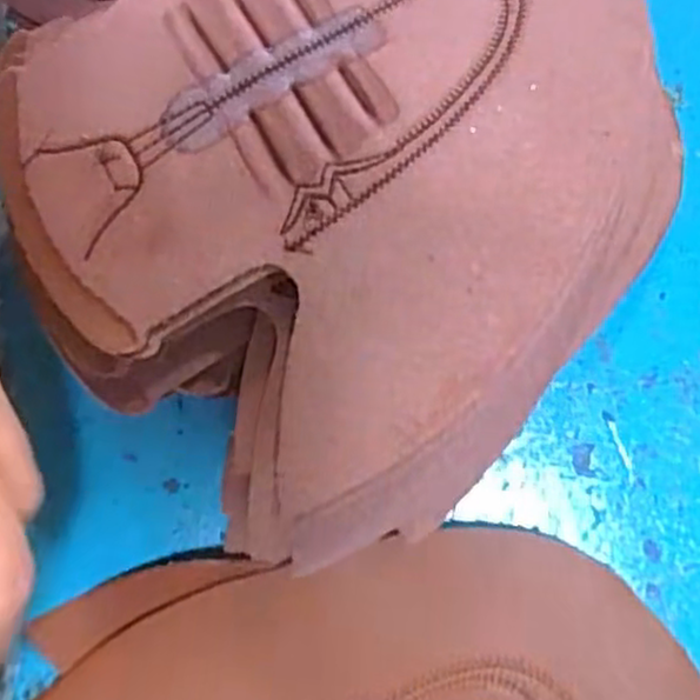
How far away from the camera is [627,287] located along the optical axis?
246 millimetres

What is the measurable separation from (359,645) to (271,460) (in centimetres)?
6.1

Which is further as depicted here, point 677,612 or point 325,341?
point 677,612

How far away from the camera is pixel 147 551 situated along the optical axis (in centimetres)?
24.6

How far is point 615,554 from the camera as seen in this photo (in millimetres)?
246

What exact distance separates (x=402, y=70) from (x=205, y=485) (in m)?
0.132

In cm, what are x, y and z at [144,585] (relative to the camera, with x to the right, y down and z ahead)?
(-5.7, 6.0, 24.1)

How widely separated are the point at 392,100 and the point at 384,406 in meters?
0.073

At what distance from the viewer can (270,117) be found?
191 millimetres

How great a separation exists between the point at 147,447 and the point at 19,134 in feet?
0.325

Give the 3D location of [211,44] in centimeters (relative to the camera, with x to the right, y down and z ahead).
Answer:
(-3.6, -7.9, 19.3)

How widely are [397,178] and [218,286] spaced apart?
50 mm

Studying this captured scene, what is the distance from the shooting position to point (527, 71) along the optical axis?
19.6 cm

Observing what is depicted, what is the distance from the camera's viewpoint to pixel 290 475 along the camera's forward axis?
0.199 metres

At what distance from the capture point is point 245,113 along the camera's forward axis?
0.191m

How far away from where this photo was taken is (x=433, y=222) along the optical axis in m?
0.191

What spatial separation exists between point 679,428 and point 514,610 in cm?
6.9

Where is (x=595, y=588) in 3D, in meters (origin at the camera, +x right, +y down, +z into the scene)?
(0.065, 0.059, 0.241)

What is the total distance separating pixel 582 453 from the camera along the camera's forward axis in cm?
24.7
